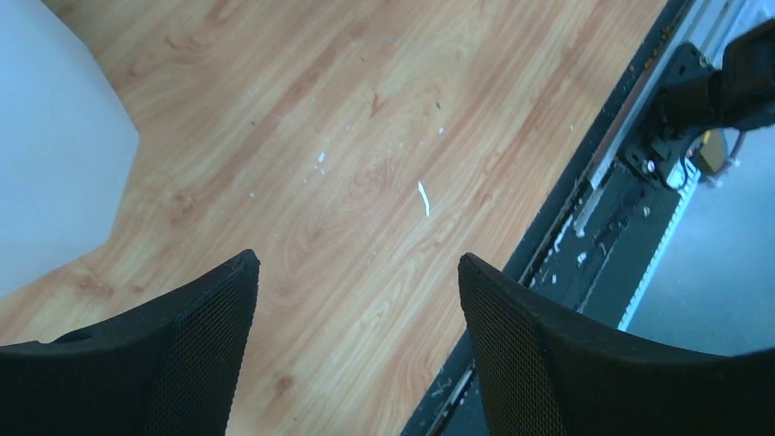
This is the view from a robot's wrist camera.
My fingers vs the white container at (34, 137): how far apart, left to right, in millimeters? That's 157 mm to the left.
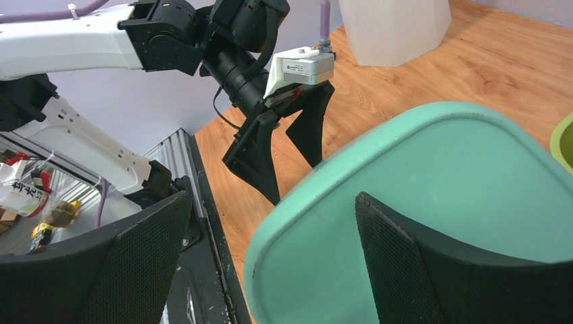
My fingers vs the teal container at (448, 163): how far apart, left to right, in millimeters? That's 87 mm to the right.
